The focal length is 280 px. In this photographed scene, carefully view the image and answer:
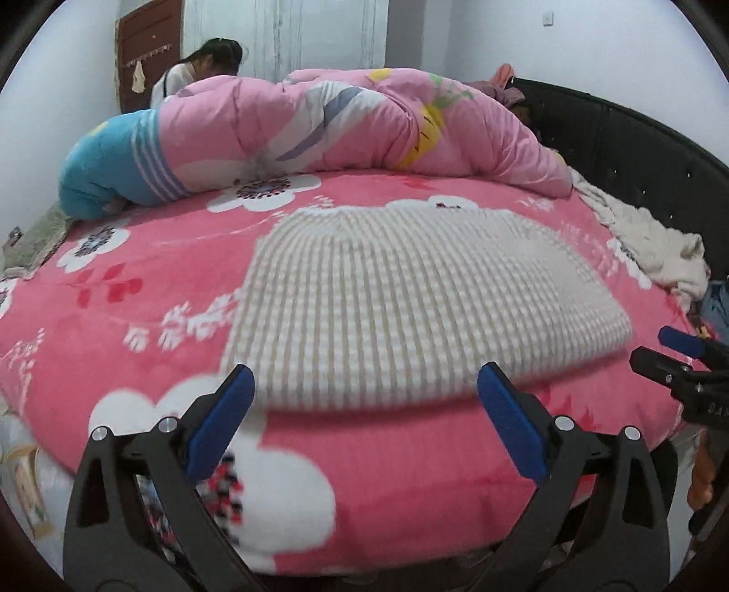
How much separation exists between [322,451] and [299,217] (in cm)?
29.4

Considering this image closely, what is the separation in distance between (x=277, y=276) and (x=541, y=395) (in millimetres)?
288

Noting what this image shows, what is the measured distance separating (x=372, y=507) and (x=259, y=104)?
0.655 metres

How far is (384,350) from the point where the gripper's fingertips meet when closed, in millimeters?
82

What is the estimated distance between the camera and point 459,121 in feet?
1.885

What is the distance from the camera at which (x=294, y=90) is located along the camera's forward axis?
48.6 centimetres

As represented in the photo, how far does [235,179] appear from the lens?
22.63 inches

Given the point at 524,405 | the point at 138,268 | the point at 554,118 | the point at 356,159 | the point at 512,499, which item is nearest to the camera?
the point at 524,405

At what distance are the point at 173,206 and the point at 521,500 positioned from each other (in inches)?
30.70

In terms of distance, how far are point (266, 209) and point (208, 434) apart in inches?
19.27

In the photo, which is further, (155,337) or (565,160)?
(565,160)

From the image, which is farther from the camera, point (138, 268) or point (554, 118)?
point (554, 118)

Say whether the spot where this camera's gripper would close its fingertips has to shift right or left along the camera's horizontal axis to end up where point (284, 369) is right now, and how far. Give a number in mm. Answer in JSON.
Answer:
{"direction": "left", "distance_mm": 59}

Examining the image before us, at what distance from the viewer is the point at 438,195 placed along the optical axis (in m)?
0.555

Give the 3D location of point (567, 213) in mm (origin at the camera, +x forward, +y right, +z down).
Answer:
(566, 518, -195)

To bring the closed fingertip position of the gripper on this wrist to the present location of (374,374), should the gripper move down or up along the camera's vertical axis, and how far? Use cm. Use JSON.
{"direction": "down", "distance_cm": 2.7}

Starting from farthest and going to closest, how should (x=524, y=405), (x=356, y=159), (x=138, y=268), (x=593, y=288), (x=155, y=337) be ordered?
(x=356, y=159), (x=138, y=268), (x=593, y=288), (x=155, y=337), (x=524, y=405)

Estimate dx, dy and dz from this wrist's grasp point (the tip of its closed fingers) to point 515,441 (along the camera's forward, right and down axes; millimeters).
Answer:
(-57, 50, 16)

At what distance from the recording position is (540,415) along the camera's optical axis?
0.070m

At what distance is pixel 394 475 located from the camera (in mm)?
174

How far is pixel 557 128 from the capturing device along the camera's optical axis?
89.5 cm

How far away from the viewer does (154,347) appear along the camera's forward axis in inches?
9.19

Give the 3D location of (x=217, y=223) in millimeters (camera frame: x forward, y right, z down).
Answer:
(451, -274, -121)

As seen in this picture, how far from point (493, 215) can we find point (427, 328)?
0.248m

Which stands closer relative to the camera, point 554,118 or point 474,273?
point 474,273

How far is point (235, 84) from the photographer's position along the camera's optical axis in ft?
1.458

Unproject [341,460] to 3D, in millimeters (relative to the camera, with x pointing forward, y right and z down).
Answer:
(181, -19, 129)
